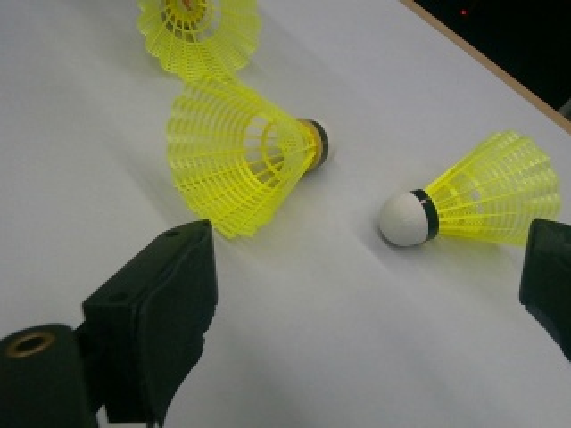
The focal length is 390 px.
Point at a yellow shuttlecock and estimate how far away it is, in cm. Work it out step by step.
Pixel: (480, 202)
Opposite edges: (420, 244), (549, 163)
Size in the image = sqrt((549 - 420)**2 + (244 - 163)**2) = 152 px
Actual size ~ 7.2 cm
Depth = focal length * actual size / size in the image = 390 * 7.2 / 152 = 18.5 cm
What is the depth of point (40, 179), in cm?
15.2
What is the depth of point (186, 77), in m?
0.223
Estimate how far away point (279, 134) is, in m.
0.174
